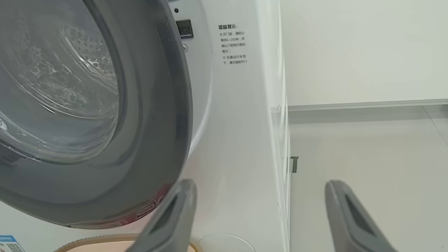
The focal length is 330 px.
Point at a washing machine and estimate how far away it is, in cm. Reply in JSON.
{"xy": [67, 38], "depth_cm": 42.3}
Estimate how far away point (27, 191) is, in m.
0.470
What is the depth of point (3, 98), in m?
0.476
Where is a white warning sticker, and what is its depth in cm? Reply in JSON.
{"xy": [231, 34], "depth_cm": 35.1}
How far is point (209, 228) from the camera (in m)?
0.523
